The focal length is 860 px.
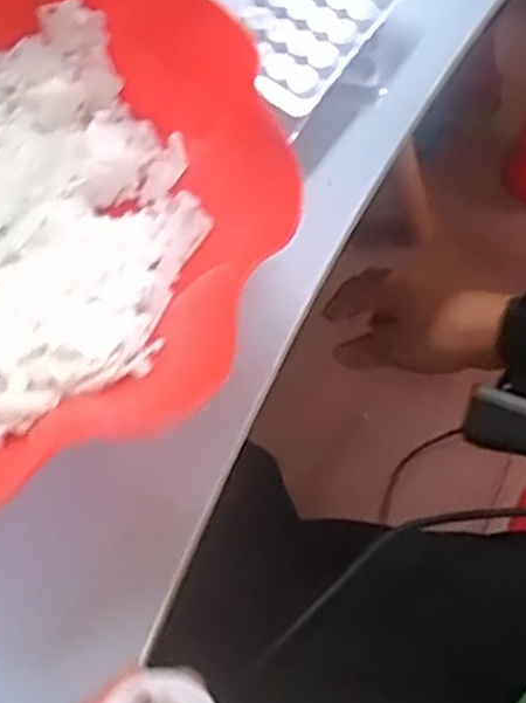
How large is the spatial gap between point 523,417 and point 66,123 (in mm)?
288

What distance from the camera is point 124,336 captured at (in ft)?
1.078

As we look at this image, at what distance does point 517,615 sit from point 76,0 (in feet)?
1.159

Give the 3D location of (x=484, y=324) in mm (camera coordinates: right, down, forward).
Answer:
(125, -16, 485)

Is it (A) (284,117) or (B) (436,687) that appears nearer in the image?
(A) (284,117)

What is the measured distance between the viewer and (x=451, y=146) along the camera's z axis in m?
1.182

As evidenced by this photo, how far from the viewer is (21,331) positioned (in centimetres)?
32.2

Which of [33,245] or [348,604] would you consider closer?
[33,245]

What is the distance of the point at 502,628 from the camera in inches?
17.15

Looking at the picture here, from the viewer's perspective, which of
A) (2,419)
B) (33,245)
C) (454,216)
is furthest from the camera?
(454,216)

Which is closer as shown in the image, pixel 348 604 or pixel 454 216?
pixel 348 604

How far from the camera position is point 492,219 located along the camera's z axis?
1.188 meters

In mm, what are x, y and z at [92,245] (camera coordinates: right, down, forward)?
(-68, -43, 344)

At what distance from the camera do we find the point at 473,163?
1.190 m

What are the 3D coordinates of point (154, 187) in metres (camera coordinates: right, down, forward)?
(-0.046, -0.069, 0.360)

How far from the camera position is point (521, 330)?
0.479m

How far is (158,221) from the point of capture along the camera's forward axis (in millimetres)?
350

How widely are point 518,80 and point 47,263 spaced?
0.984 m

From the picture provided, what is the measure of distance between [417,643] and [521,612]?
5.7 centimetres

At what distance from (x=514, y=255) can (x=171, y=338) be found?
3.084 ft

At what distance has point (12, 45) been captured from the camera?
358 millimetres

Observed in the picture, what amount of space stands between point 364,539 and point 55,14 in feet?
1.143

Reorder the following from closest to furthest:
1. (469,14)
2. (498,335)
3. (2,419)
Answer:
1. (2,419)
2. (469,14)
3. (498,335)
